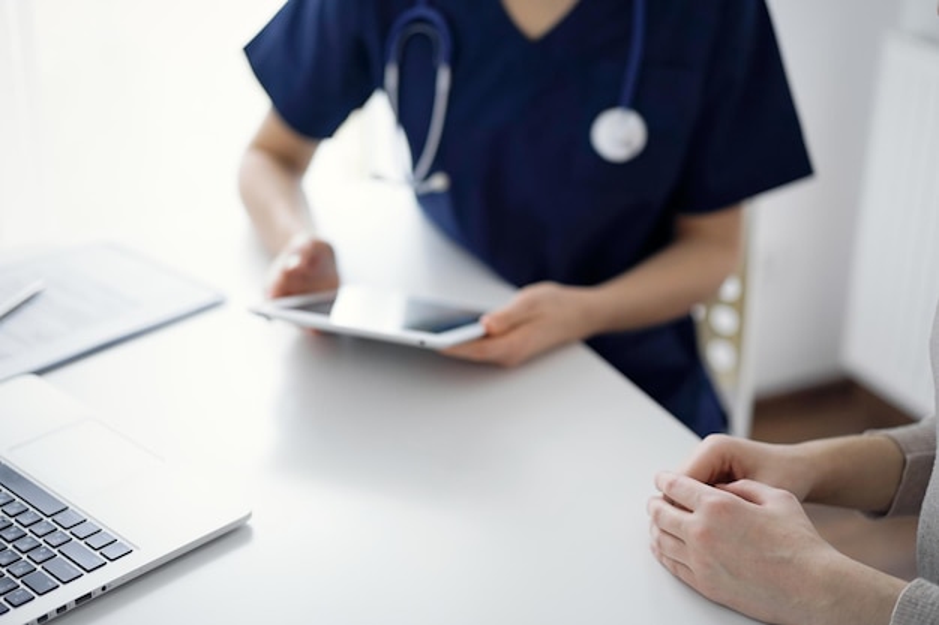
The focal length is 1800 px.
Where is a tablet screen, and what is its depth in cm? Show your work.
Pixel: (390, 313)
Endpoints: (296, 306), (477, 319)
Size in the image = √((477 − 296)² + (319 − 306)²) = 181 px
Real size ≈ 16.6 cm
Depth = focal length × real size ÷ size in the image = 1800 × 16.6 ÷ 181 = 165.1 cm
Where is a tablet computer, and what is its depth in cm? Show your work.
Pixel: (377, 315)
Endpoints: (254, 306), (485, 330)
Size in the image = √((485 − 254)² + (330 − 306)²) = 232 px
Real size ≈ 21.0 cm
Depth = focal length × real size ÷ size in the image = 1800 × 21.0 ÷ 232 = 162.9 cm
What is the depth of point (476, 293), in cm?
177.3
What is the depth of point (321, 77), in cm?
188.0
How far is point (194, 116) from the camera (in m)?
2.332
